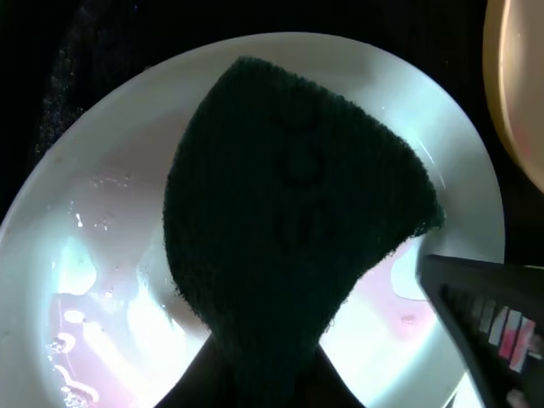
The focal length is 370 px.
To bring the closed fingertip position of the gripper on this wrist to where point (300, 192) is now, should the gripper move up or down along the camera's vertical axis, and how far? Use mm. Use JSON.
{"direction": "up", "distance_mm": 36}

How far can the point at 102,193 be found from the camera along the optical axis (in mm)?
112

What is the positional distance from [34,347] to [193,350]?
53 millimetres

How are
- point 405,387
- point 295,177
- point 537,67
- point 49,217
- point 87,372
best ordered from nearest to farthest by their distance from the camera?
point 295,177 → point 49,217 → point 87,372 → point 537,67 → point 405,387

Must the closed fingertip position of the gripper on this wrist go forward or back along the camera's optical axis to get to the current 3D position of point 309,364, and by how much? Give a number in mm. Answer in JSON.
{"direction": "back", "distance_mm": 25}

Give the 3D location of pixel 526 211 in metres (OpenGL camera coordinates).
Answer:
(0.121, -0.003, -0.177)

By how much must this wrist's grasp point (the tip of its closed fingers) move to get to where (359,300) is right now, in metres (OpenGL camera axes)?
(0.041, -0.007, -0.062)

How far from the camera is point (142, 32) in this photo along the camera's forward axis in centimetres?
10.9

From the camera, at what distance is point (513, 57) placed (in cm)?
14.3

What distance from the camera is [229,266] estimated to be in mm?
67

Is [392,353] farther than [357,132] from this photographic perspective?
Yes

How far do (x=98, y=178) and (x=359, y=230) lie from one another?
8.1 cm

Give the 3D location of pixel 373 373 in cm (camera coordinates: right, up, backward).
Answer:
(4.6, -7.8, -17.0)

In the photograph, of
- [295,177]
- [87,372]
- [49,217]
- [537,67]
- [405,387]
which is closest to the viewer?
[295,177]

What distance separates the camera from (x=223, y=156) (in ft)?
0.227

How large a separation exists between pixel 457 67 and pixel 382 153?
0.340 ft

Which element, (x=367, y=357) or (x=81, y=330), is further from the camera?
(x=367, y=357)

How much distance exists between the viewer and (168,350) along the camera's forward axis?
0.441ft

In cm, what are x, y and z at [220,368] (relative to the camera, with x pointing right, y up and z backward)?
(-1.0, -3.2, -7.0)

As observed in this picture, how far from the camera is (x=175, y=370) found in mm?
137

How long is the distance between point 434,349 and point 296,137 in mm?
145

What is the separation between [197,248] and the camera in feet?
0.225

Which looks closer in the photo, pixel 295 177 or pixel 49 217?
pixel 295 177

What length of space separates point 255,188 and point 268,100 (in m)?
0.017

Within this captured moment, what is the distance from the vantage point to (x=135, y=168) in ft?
0.369

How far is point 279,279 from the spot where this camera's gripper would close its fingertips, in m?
0.035

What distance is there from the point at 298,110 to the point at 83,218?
8.0 cm
